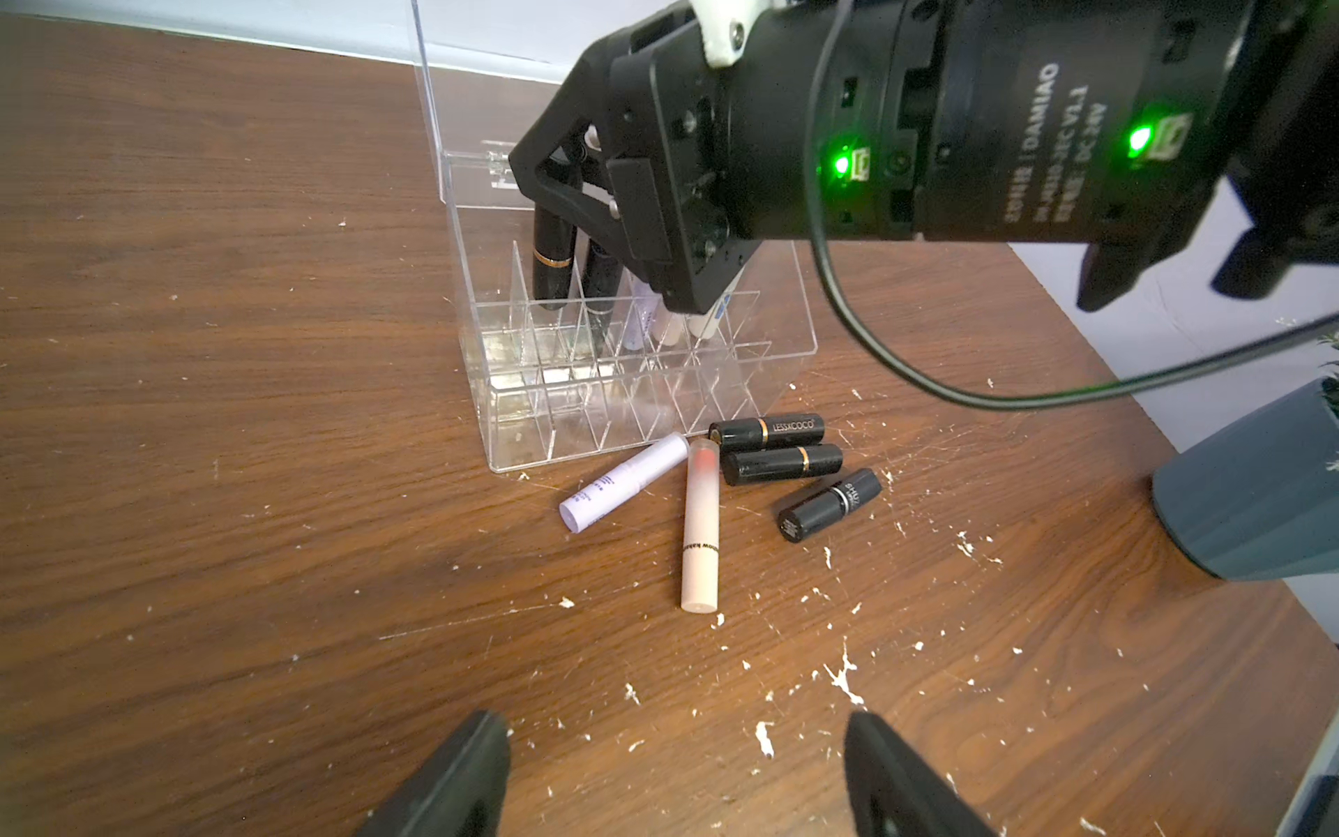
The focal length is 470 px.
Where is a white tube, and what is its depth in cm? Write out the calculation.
Location: (634, 475)
Edge pixels: (564, 521), (686, 440)
Size in pixels = √((686 - 564)² + (521 - 440)²) = 146 px
True size ≈ 8.3 cm
Depth = focal length × true size / size in pixels = 470 × 8.3 / 146 = 26.7 cm
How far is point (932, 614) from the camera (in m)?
0.30
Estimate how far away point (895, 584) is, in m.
0.30
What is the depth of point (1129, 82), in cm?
8.9
